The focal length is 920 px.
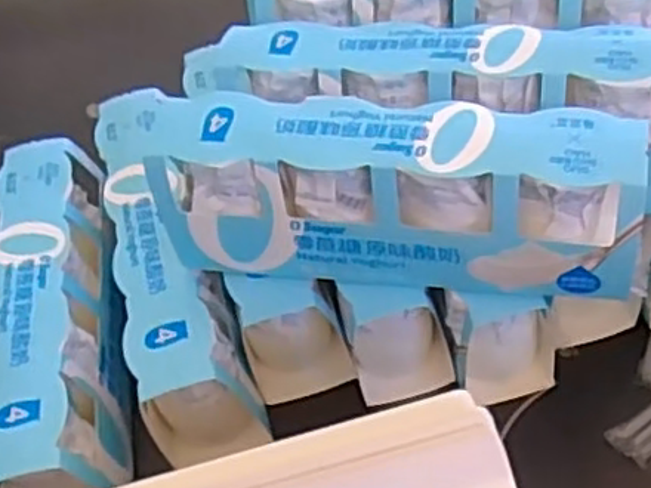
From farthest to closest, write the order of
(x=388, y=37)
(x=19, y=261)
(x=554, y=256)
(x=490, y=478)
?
(x=19, y=261)
(x=388, y=37)
(x=554, y=256)
(x=490, y=478)

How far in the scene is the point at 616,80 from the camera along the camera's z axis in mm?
491

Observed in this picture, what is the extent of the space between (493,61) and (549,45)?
33mm

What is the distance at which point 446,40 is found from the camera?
52.9cm

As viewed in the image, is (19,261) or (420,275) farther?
(19,261)

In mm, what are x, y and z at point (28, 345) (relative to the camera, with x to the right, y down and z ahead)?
(-175, 60, 557)

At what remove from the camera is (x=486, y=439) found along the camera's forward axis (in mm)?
446

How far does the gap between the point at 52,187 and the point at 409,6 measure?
0.893 ft

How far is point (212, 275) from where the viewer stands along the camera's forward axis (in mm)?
598

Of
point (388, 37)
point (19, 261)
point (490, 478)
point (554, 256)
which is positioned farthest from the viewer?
point (19, 261)

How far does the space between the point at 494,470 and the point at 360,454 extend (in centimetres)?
6.7

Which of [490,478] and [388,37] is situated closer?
[490,478]

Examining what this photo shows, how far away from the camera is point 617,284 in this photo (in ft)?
1.618

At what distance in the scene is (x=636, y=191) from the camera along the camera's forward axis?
1.488 feet

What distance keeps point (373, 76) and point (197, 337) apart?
0.601ft

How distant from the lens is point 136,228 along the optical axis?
609 mm

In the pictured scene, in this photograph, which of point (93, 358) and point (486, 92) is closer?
point (486, 92)

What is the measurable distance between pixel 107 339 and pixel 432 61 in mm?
272

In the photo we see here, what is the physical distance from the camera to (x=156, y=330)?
55.2cm

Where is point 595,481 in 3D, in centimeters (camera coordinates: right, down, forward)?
(16.5, 14.5, 54.4)

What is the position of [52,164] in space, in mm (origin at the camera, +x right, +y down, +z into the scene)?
(-188, -54, 655)

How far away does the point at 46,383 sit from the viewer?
53.8 centimetres

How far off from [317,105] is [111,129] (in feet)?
0.725
